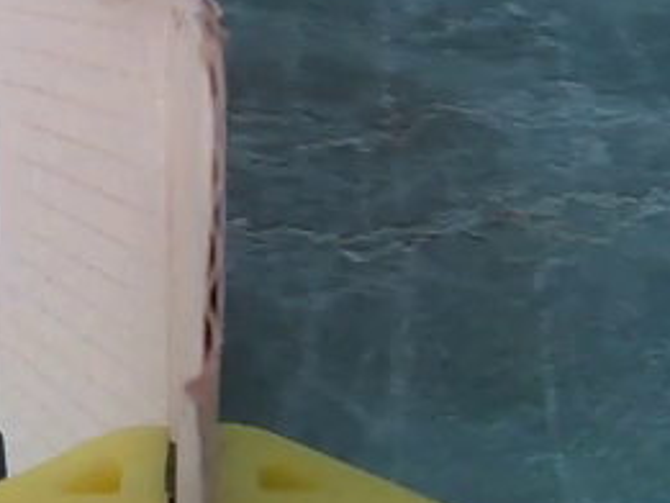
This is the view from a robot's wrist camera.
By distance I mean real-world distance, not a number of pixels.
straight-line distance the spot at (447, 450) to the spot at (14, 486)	10 cm.
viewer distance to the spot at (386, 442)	18 cm.
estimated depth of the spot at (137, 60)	10 cm.
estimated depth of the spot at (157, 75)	10 cm.
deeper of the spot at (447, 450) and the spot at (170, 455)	The spot at (447, 450).
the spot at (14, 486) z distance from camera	8 cm.
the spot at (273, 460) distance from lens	9 cm.
